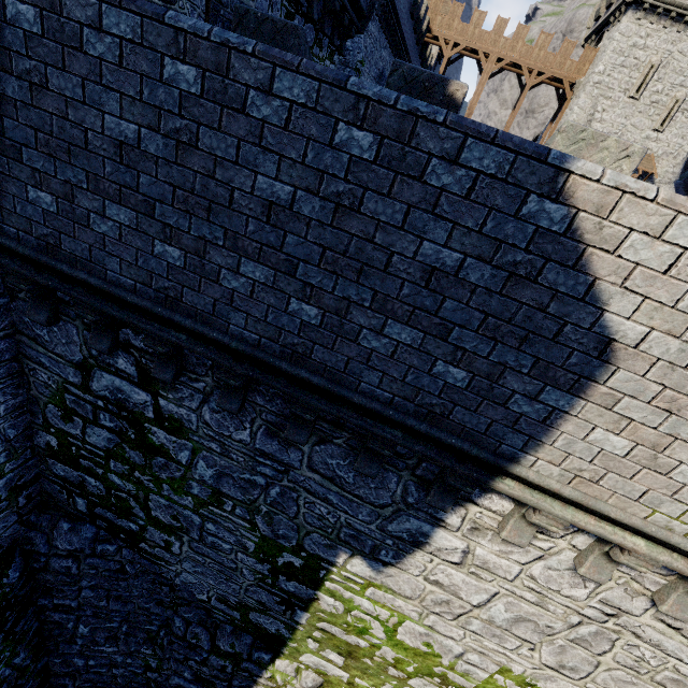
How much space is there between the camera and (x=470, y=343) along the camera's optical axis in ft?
9.98

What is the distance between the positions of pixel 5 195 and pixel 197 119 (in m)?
2.55

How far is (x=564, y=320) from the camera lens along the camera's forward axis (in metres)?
2.76

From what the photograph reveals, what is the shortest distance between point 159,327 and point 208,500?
11.2ft

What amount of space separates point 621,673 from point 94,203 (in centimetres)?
917

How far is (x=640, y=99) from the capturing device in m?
27.6

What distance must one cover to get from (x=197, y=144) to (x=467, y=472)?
409 centimetres

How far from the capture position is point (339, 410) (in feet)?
12.6

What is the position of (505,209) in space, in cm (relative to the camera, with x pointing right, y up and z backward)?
(120, 100, -255)

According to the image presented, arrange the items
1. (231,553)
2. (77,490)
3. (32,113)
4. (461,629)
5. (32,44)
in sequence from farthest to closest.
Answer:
(77,490) → (231,553) → (461,629) → (32,113) → (32,44)

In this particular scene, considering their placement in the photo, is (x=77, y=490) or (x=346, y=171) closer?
(x=346, y=171)

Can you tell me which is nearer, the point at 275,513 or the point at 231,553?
the point at 275,513

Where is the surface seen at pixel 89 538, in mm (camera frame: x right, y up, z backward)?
(-5326, -4065, -7207)

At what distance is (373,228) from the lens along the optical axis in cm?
285

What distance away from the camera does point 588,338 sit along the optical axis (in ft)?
9.09

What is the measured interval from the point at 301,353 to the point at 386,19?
2912 centimetres

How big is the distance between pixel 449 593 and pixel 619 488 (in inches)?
131

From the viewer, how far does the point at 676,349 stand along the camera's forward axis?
8.67ft

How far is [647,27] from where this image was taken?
85.0ft

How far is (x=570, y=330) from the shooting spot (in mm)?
2783

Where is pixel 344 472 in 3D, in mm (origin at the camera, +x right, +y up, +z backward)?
(7, -1784, -4777)

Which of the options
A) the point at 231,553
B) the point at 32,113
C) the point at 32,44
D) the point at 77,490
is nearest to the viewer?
the point at 32,44

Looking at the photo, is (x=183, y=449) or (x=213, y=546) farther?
(x=213, y=546)
